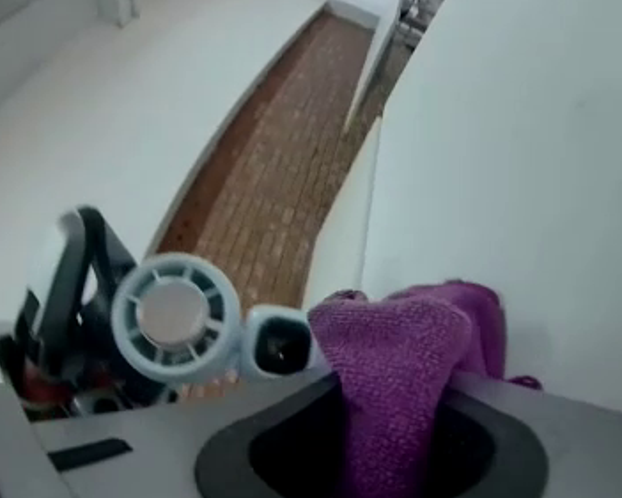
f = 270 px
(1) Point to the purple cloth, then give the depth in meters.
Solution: [401, 383], 0.07 metres
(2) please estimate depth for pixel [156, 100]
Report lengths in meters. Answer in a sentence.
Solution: The distance from the camera to pixel [156, 100] comes out to 1.42 metres.
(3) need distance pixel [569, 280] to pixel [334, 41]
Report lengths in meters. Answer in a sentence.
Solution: As the crow flies, pixel [569, 280] to pixel [334, 41] is 3.04 metres.
